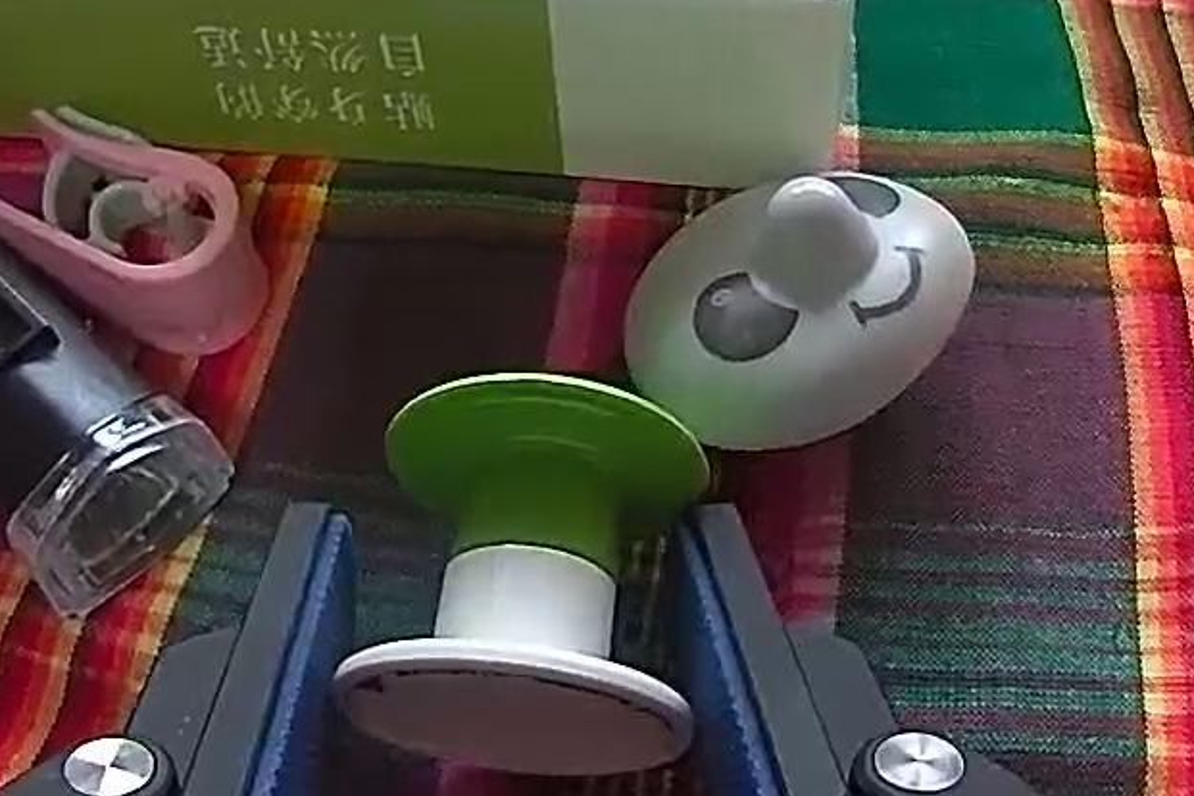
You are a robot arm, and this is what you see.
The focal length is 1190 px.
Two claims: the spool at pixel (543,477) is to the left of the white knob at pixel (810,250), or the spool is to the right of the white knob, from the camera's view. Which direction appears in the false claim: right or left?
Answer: right
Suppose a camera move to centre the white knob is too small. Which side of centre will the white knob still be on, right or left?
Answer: right
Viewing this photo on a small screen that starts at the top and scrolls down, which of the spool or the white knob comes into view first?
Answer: the white knob
